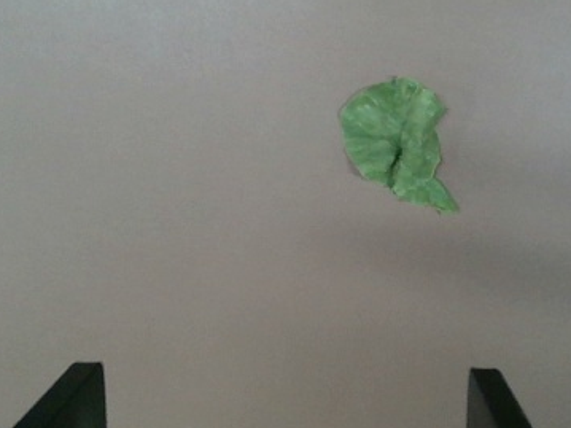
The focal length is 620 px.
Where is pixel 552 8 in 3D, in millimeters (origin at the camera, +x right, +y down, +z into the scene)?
(259, -198, 566)

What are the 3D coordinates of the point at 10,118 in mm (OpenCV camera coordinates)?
(-271, -95, 619)

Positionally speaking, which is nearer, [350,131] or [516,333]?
[350,131]

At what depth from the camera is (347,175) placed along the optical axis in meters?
0.616

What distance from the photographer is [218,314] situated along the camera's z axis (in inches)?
25.94

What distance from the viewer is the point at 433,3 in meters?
0.571

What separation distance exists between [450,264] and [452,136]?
0.440 feet

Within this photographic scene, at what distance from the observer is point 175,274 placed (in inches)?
25.60

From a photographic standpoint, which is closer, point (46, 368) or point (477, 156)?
point (477, 156)

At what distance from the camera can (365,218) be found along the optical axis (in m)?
0.626

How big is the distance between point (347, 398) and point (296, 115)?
30.9 cm

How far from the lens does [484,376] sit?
0.478 ft

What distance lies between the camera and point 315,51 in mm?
588

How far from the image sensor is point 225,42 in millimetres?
590

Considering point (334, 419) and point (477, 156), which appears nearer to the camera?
point (477, 156)

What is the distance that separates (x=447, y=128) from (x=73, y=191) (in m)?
0.380

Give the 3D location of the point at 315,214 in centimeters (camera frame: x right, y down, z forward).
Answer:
(3.1, -0.1, 62.7)

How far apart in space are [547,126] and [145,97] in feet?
1.311

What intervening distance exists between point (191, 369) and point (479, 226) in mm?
338

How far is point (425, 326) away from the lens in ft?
2.138

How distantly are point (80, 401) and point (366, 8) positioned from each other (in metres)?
0.509
